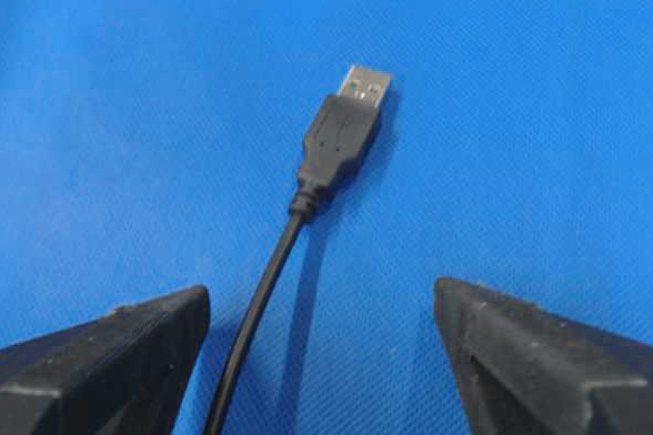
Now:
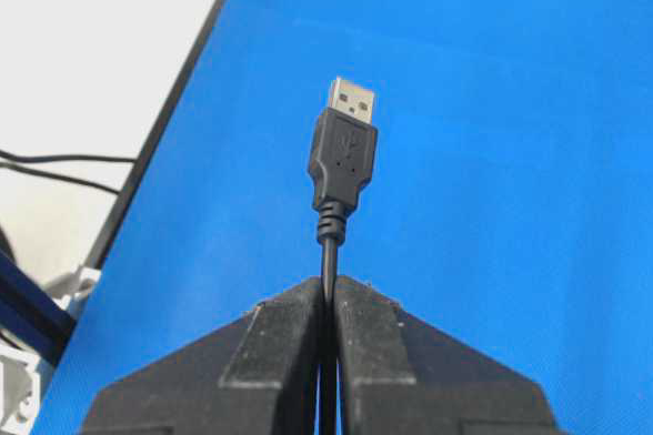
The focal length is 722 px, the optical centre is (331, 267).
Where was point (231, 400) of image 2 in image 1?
on the gripper
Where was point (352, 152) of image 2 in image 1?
moved
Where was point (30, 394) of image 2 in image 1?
out of view
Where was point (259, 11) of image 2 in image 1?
out of view
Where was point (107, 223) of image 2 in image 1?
out of view
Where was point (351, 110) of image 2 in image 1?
moved
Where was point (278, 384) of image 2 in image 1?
on the gripper
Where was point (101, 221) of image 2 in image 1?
out of view
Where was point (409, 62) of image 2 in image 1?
out of view
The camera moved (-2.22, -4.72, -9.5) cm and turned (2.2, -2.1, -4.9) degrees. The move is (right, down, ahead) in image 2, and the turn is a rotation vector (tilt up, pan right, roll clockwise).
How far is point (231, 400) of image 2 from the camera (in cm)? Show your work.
Match in image 1: it moves with the camera, so can't triangulate
Depth ≈ 8.7 cm
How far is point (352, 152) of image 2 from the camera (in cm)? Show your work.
Match in image 1: it moved, so can't triangulate
Depth ≈ 15.4 cm
